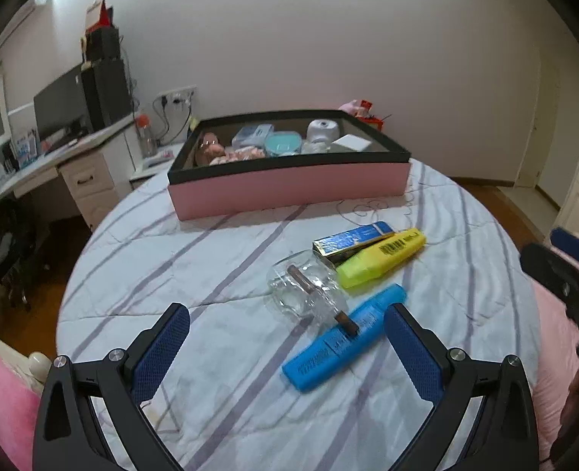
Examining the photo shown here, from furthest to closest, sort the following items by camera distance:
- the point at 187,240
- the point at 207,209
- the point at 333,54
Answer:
the point at 333,54, the point at 207,209, the point at 187,240

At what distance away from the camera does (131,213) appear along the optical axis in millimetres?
251

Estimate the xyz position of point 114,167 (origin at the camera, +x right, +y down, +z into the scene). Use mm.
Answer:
(-801, -316, 825)

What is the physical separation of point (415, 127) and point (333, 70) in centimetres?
75.5

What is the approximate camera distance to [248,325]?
0.15 m

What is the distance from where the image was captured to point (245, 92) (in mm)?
1142

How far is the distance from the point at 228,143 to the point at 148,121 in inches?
41.42

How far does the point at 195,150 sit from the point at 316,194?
194 mm

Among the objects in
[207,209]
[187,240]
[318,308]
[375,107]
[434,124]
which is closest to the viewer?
[318,308]

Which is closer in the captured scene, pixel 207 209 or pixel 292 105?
pixel 207 209

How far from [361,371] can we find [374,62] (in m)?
1.58

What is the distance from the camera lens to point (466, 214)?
24.0cm

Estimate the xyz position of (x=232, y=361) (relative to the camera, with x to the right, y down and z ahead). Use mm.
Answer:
(-35, 79, 128)

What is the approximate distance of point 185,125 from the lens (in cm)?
117.8

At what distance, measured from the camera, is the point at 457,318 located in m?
0.14

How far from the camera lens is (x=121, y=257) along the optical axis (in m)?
0.19

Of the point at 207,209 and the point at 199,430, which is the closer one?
the point at 199,430

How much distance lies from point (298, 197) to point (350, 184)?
0.06m

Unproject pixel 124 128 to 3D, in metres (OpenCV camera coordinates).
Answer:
(-0.838, -0.553, 0.889)

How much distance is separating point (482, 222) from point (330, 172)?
215mm

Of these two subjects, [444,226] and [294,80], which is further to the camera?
[294,80]

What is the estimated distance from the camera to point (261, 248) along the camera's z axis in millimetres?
206

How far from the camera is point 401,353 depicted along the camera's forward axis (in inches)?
3.32
